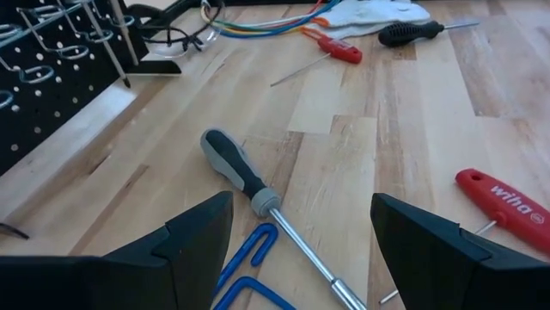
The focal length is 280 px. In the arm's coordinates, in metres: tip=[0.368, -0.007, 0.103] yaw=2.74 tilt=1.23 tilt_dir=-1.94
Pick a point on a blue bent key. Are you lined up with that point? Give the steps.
Blue bent key: at (253, 257)
Where the gripper would land if it went straight down: below the picture
Gap right in the picture: about -0.036 m
Gap up in the picture: about 0.035 m
Picture right, in the arm's axes = (cos(yaw), sin(yaw)) = (cos(2.74), sin(2.74)) = (-0.920, 0.391)
Picture up, in the arm's axes = (-sin(yaw), cos(yaw)) = (-0.391, -0.920)
Move = gap right * picture right + gap up * picture up = -0.036 * (-0.920, 0.391) + 0.035 * (-0.391, -0.920) = (0.019, -0.046) m
Target = tip + move = (0.368, -0.007) + (0.019, -0.046) = (0.387, -0.053) m
Length of the move = sqrt(0.019^2 + (-0.046)^2) = 0.050 m
Lined up (within 0.02 m)? 0.050 >= 0.02, so no
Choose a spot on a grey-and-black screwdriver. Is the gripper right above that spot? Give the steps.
Grey-and-black screwdriver: at (245, 176)
Where the gripper would land if it went straight down: below the picture
Gap right in the picture: about -0.043 m
Gap up in the picture: about 0.095 m
Picture right, in the arm's axes = (cos(yaw), sin(yaw)) = (cos(2.74), sin(2.74)) = (-0.920, 0.391)
Picture up, in the arm's axes = (-sin(yaw), cos(yaw)) = (-0.391, -0.920)
Move = gap right * picture right + gap up * picture up = -0.043 * (-0.920, 0.391) + 0.095 * (-0.391, -0.920) = (0.002, -0.104) m
Target = tip + move = (0.368, -0.007) + (0.002, -0.104) = (0.370, -0.111) m
Length of the move = sqrt(0.002^2 + (-0.104)^2) = 0.104 m
Lined up (within 0.02 m)? 0.104 >= 0.02, so no
